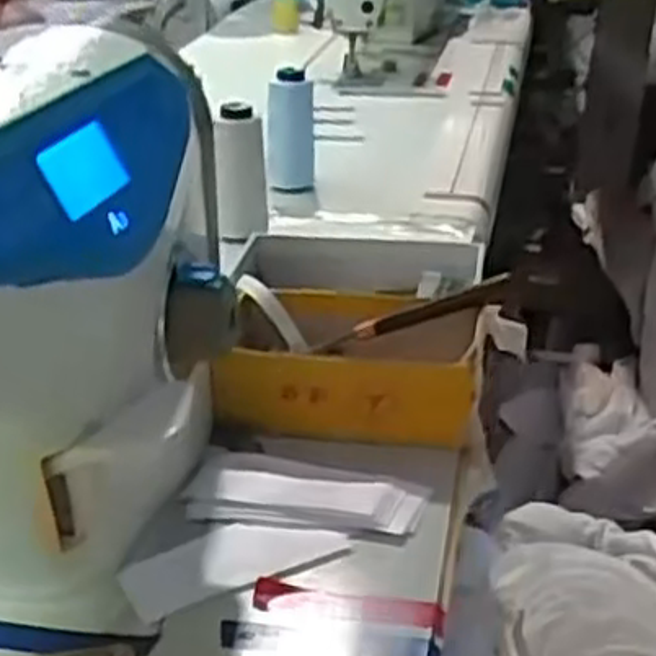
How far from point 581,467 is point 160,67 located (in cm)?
123.9

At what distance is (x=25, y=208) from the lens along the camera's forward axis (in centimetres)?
36.9

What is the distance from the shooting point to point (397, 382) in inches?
22.39

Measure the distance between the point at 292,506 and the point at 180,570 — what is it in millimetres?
68

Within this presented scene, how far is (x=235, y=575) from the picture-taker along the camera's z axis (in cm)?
48.0

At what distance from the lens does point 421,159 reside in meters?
1.462

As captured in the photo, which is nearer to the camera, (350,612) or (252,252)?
(350,612)

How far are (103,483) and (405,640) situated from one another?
149 mm

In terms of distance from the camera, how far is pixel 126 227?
0.415 m

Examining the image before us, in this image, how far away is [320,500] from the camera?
526mm

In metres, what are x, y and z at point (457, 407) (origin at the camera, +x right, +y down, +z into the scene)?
(0.069, 0.043, 0.565)

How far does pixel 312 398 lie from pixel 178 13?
5.143 ft

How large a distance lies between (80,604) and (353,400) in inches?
7.53

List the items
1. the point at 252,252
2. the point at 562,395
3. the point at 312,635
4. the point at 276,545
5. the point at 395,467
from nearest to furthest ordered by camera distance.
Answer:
the point at 312,635, the point at 276,545, the point at 395,467, the point at 252,252, the point at 562,395

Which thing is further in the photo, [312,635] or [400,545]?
[400,545]

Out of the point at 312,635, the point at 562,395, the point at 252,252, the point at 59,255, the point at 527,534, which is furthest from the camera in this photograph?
the point at 562,395

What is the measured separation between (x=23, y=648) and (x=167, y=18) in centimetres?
174.4

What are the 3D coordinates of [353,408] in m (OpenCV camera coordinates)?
(0.014, 0.045, 0.582)

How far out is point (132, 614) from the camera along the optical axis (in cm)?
46.1

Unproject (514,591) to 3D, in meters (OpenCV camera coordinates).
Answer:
(0.135, 0.191, 0.751)

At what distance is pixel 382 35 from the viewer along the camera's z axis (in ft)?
5.244

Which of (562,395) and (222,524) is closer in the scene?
(222,524)

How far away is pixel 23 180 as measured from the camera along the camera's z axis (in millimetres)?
373
